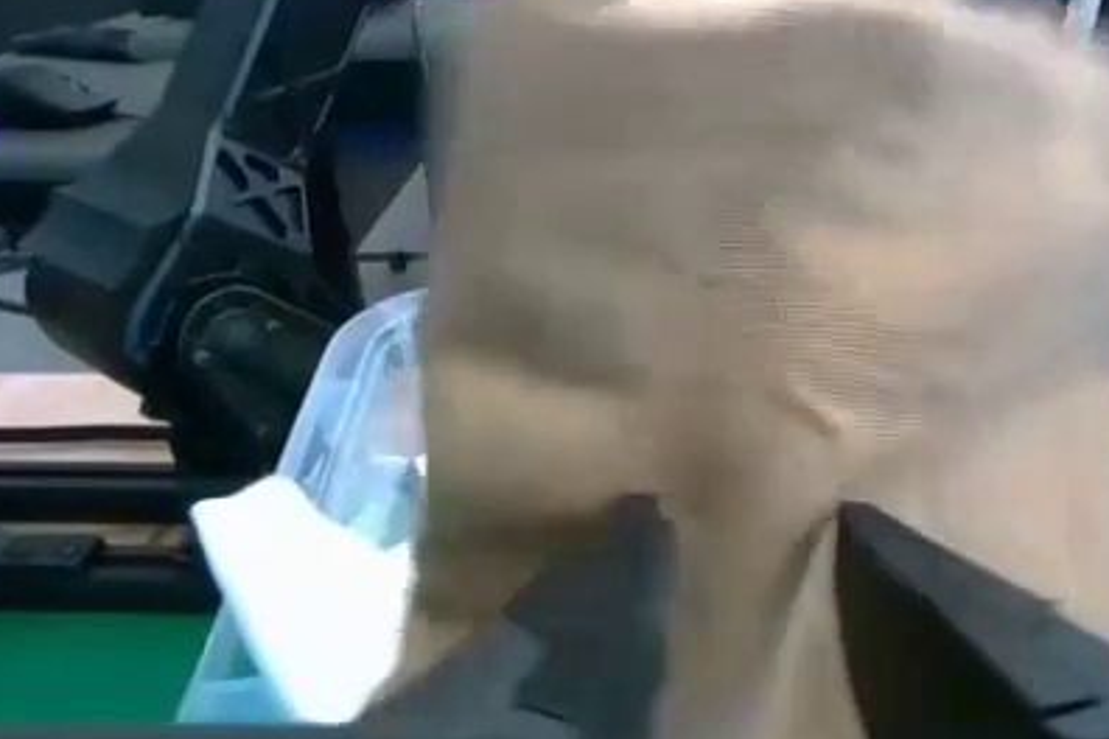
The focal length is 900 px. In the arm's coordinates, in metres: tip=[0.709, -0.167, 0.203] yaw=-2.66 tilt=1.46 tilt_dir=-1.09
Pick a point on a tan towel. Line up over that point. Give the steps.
Tan towel: pixel (793, 236)
Going straight down, the gripper lands at: (754, 534)
Error right in the image: about 0.003 m
Error up in the image: about 0.010 m
Image right, in the arm's axes = (cos(yaw), sin(yaw)) = (cos(-2.66), sin(-2.66)) = (-0.886, -0.463)
Image up, in the arm's axes = (-sin(yaw), cos(yaw)) = (0.463, -0.886)
Move = error right * image right + error up * image up = 0.003 * (-0.886, -0.463) + 0.010 * (0.463, -0.886) = (0.002, -0.010) m
New position = tip + move = (0.709, -0.167) + (0.002, -0.010) = (0.711, -0.177) m
Distance to move = sqrt(0.002^2 + (-0.010)^2) = 0.010 m
Lined up to begin with (within 0.02 m)? 0.010 < 0.02, so yes
